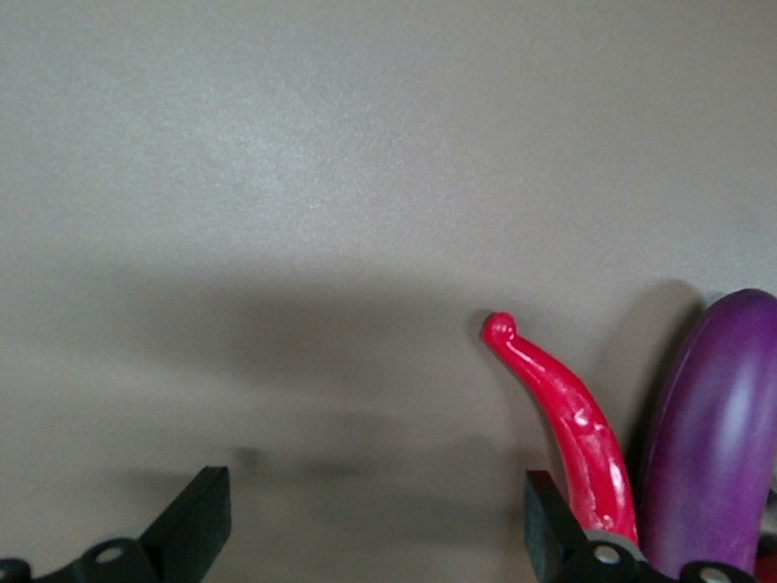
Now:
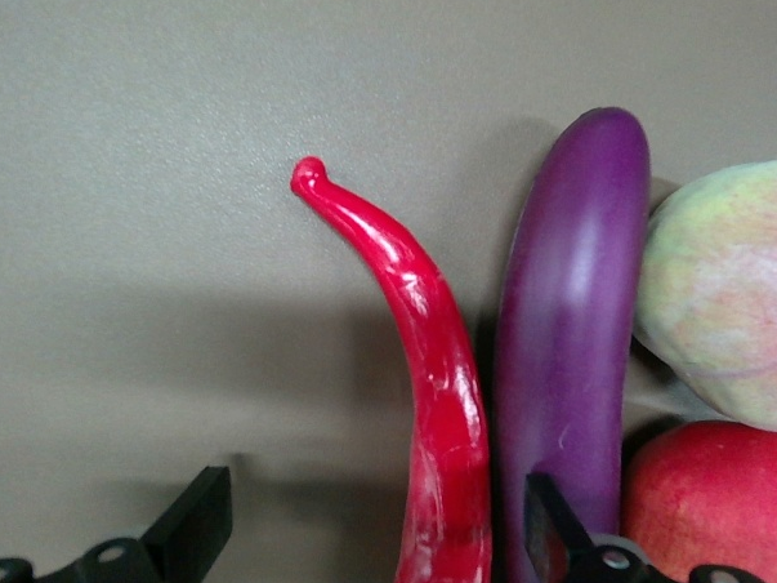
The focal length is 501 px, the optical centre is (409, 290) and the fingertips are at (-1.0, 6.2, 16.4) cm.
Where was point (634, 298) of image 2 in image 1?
[774, 457]
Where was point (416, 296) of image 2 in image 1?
[592, 444]
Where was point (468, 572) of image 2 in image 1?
out of view
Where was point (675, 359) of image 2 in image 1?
out of view
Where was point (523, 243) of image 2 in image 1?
[677, 398]
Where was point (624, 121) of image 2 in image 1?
[773, 307]
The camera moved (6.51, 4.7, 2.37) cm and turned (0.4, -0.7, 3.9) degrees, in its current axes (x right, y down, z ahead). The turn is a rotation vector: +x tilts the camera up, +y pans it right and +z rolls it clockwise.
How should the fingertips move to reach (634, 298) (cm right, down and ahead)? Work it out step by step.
Same point in image 1: (774, 457)
Lens distortion: small
Without the rotation = (774, 457) rotated by (-0.4, 0.7, -3.9) degrees = (795, 437)
Shift in x = 795 - 634 = 161 px
Pixels from centre = 795 - 409 = 386 px
Depth = (focal length * move right - pixels from centre * move ahead) / shift = (501 * 6.51 - 386 * 2.37) / 161 = (3261.51 - 914.82) / 161 = 2346.69 / 161 = 14.6 cm
Right of the camera = (x - centre x) * depth / focal length = (634 - 409) * 14.6 / 501 = 6.6 cm
Down from the camera = (y - centre y) * depth / focal length = (298 - 290) * 14.6 / 501 = 0.2 cm
From the fingertips = (right, down, depth) - fingertips = (6.6, 0.2, 14.6) - (-1.0, 6.2, 16.4) = (7.6, -6.0, -1.8) cm
Between the fingers? no
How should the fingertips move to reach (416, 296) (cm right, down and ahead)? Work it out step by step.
Same point in image 1: (592, 444)
Lens distortion: small
Without the rotation = (592, 444) rotated by (-0.4, 0.7, -3.9) degrees = (610, 435)
Shift in x = 610 - 416 = 194 px
Pixels from centre = 610 - 409 = 201 px
Depth = (focal length * move right - pixels from centre * move ahead) / shift = (501 * 6.51 - 201 * 2.37) / 194 = (3261.51 - 476.37) / 194 = 2785.14 / 194 = 14.4 cm
Right of the camera = (x - centre x) * depth / focal length = (416 - 409) * 14.4 / 501 = 0.2 cm
Down from the camera = (y - centre y) * depth / focal length = (296 - 290) * 14.4 / 501 = 0.2 cm
From the fingertips = (right, down, depth) - fingertips = (0.2, 0.2, 14.4) - (-1.0, 6.2, 16.4) = (1.2, -6.0, -2.0) cm
Between the fingers? no
